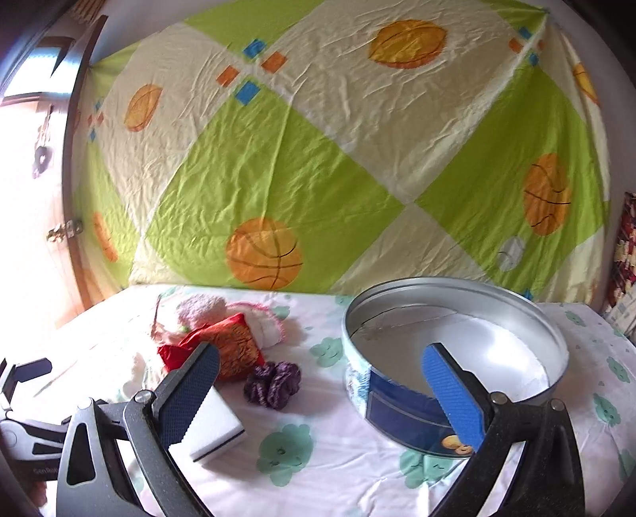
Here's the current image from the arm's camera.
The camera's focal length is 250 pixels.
Let me know the depth of the surface at (371, 205). Roughly is fine. Reply in plain English.
The camera is separated from the surface at (371, 205) by 36 centimetres.
Please determine whether the surface at (468, 263) is closer to the camera than the surface at (121, 352).
no
Which has the larger depth value, the surface at (336, 162) or the surface at (281, 261)? Reply in plain English.
Seen from the camera, of the surface at (336, 162) and the surface at (281, 261) the further one is the surface at (281, 261).
Please tell me the depth of the surface at (182, 359) as seen from the camera. Roughly is fine. Reply in plain English.
From the lens, the surface at (182, 359) is about 21 centimetres away.
